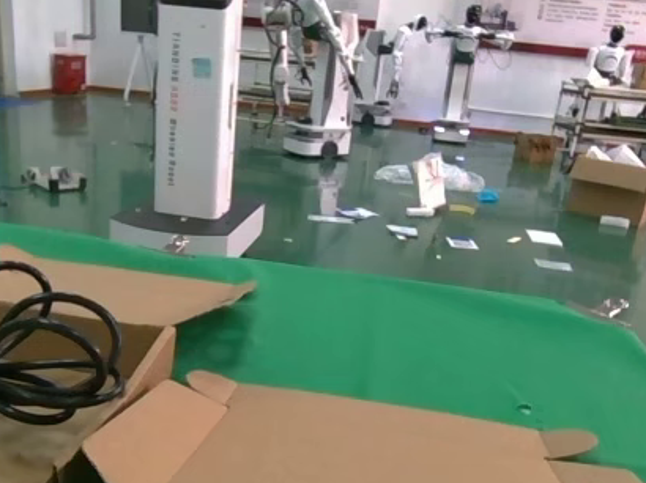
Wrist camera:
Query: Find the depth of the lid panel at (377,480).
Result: 1.2 feet
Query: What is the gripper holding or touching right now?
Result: Nothing that can be seen; no gripper is in view.
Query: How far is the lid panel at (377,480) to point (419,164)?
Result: 13.9 feet
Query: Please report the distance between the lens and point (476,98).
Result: 23.0 feet
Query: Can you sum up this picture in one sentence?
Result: It shows a room with several robots standing on a green floor littered with papers, seen over a green-covered table with open cardboard boxes on it.
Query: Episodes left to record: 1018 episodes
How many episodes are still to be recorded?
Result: 1018 episodes
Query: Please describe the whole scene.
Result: In front is a surface covered in green cloth, with open cardboard boxes and a coil of black cable at the left. Beyond it, a white robot column stands on a shiny green floor scattered with papers and clear plastic. More robots, shelves and boxes are toward the back, near white walls with a red stripe.
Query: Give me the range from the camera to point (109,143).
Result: 17.5 feet
